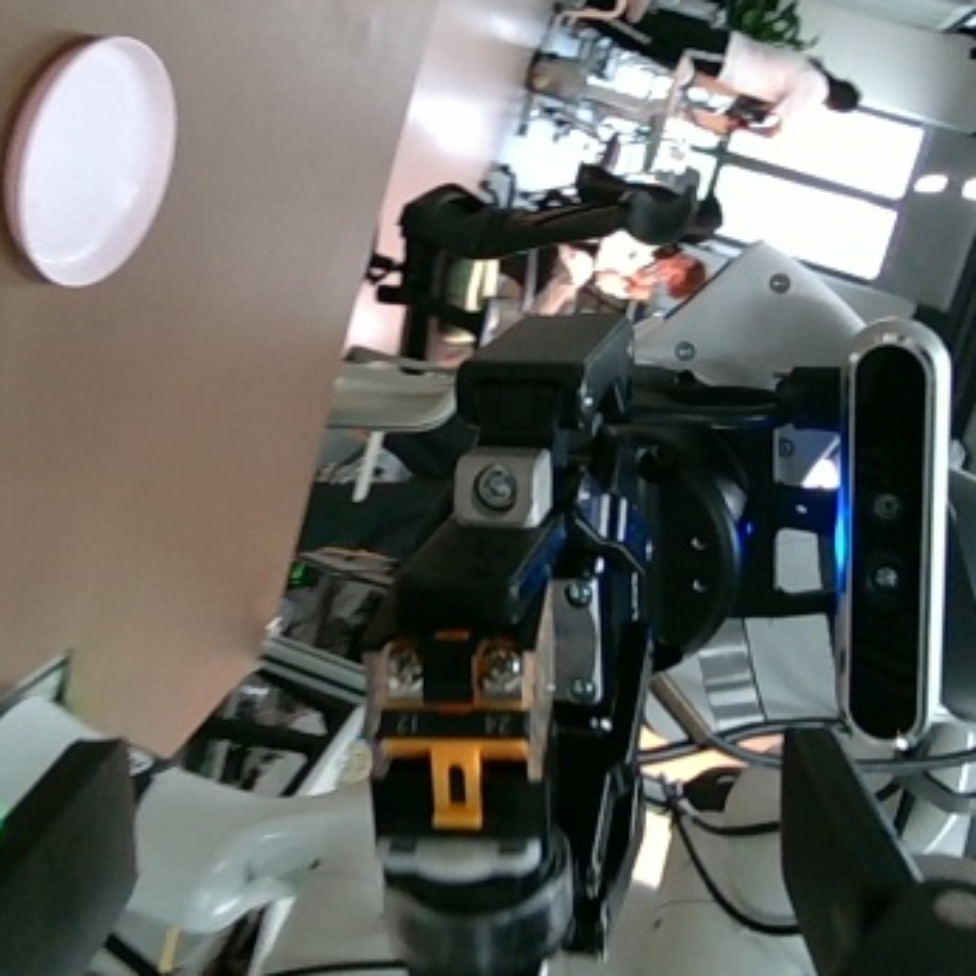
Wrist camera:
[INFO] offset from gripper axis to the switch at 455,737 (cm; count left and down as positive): [0.6, 2.8]
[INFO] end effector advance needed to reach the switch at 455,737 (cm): 6.4
